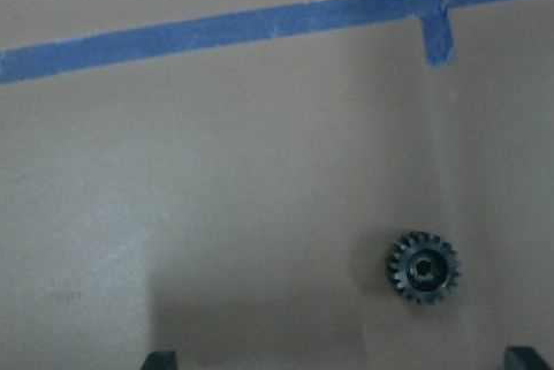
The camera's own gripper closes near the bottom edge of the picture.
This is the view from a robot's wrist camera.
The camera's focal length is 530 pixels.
1. With respect to the gripper, is the small black bearing gear at (x=422, y=265) located on the left or on the right?
1: left 2: right
2
2. In the wrist camera, up or down from the end effector centerline, how far is the small black bearing gear at (x=422, y=265)?
1: up: 2.5 cm 2: down: 2.5 cm
1
3. Measured only along the gripper's pointing direction, how far away from the fingertips is the small black bearing gear at (x=422, y=265) in centimeters?
1.5 cm
